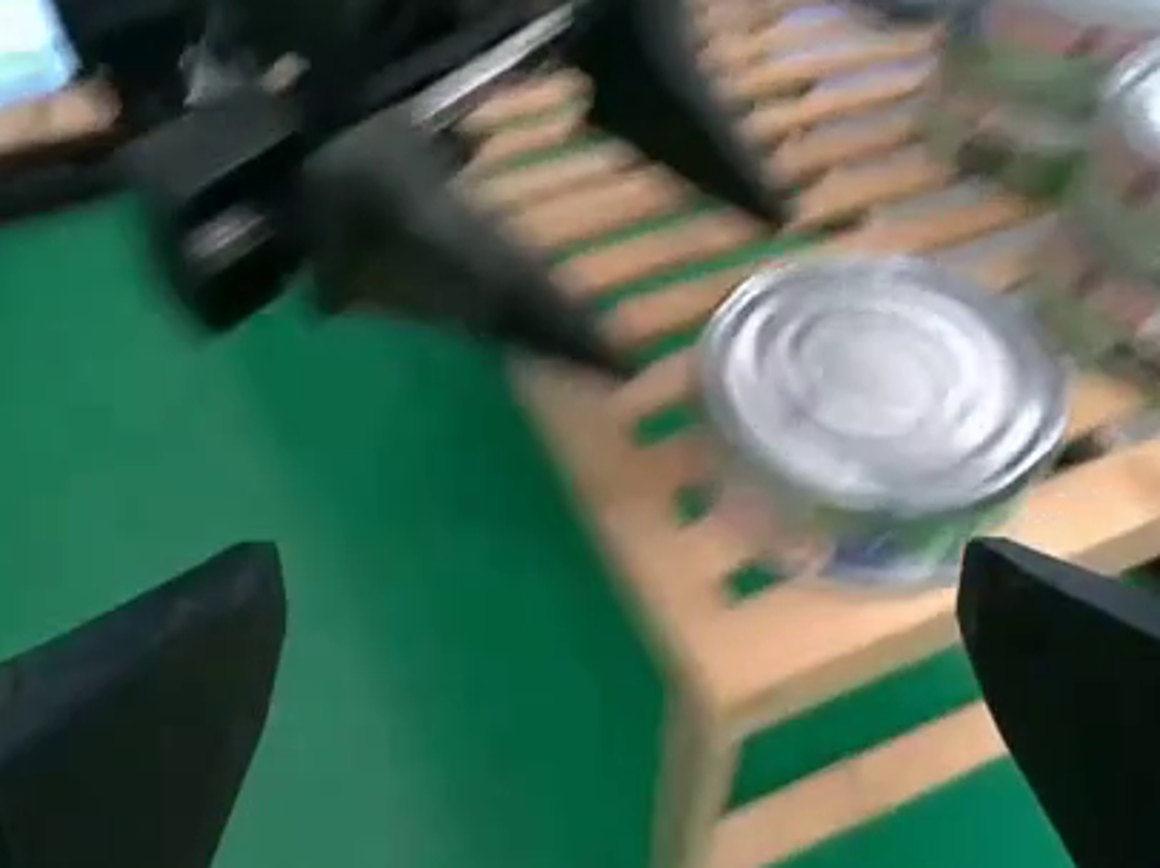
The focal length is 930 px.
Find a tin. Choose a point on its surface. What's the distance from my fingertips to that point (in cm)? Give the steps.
Where the fingertips would meet: pixel (625, 577), depth ~ 10.9 cm
Tin: pixel (878, 375), depth ~ 22.0 cm
Ahead = object depth - fingertip depth = 22.0 - 10.9 = 11.1 cm
Right of the fingertips ~ 7.1 cm
Down from the fingertips ~ -2.9 cm
Total distance = sqrt(ahead**2 + right**2 + down**2) = sqrt(11.1**2 + 7.1**2 + (-2.9)**2) = 13.5 cm
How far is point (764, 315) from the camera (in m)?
0.235
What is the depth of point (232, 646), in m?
0.091
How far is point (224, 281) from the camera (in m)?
0.204
